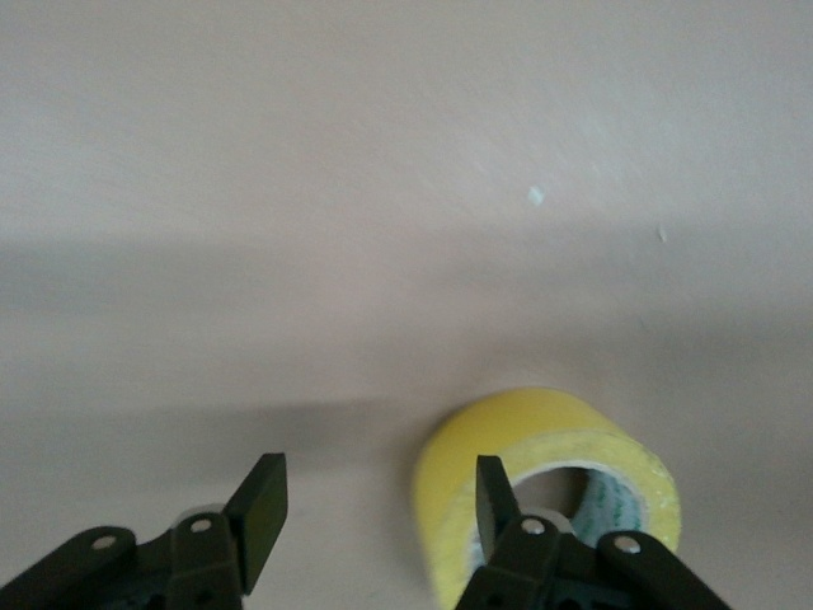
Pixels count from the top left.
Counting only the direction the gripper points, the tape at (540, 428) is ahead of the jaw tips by 3 cm.
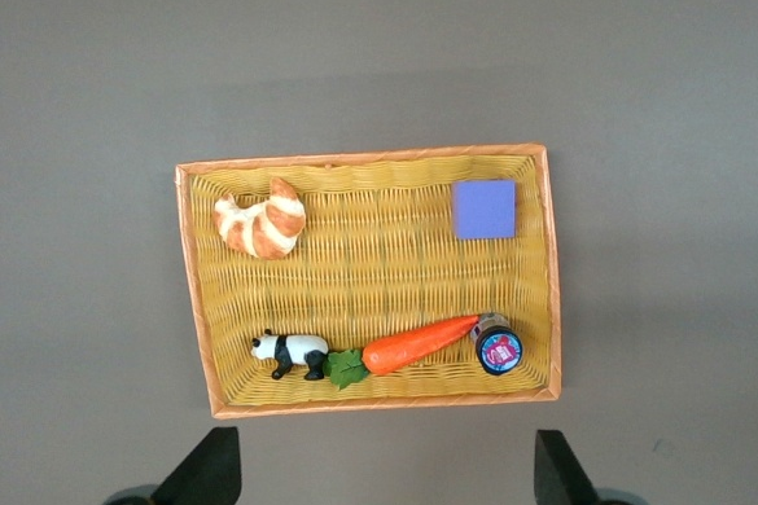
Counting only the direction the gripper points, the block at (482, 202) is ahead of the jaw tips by 38 cm.
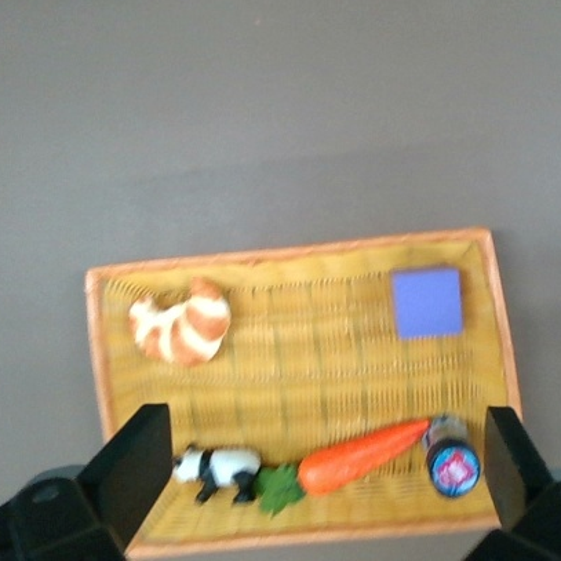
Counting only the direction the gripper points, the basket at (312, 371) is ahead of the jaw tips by 40 cm.
